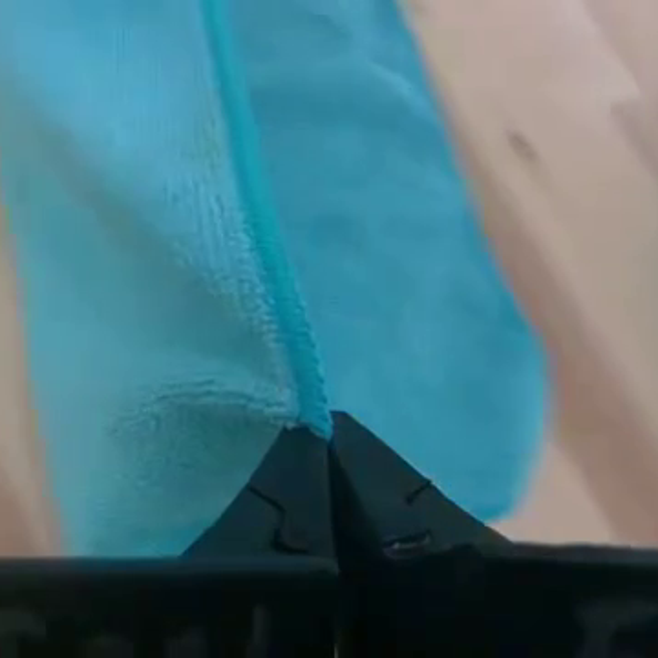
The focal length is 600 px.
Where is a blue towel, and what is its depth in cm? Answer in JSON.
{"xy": [333, 280], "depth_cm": 21.6}
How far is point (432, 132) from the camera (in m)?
0.237
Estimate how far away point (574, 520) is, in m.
0.213
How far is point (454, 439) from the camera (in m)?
0.208
